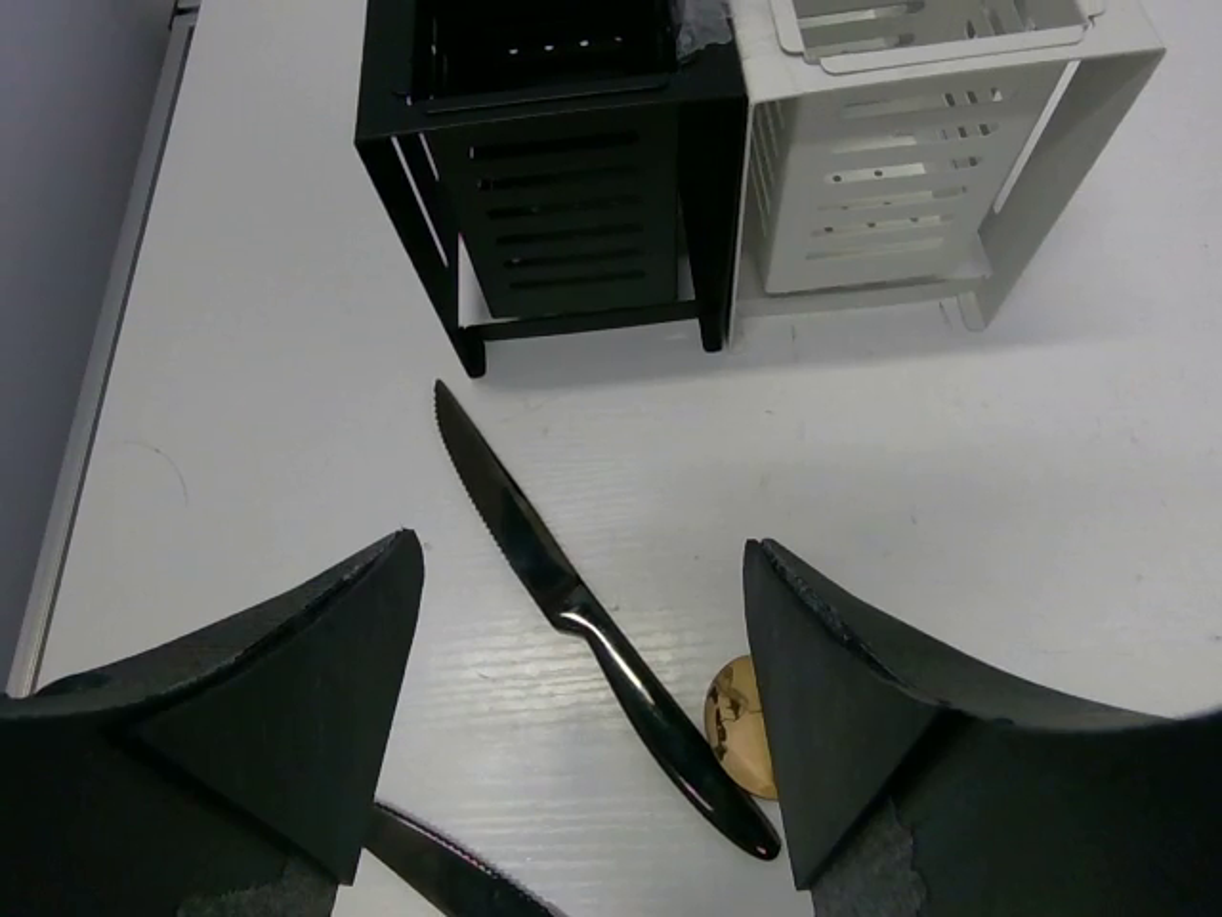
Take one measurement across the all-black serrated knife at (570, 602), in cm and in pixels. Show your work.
Actual span ≈ 20.0 cm
Edges: (438, 422), (760, 859)
Span in the image = √((760 − 438)² + (859 − 422)²) = 543 px
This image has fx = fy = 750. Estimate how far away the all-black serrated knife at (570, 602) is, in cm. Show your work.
Depth = focal length × actual span / span in the image = 750 × 20.0 / 543 = 27.6 cm
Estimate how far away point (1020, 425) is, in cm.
29.1
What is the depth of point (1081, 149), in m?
0.223
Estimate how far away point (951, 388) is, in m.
0.299
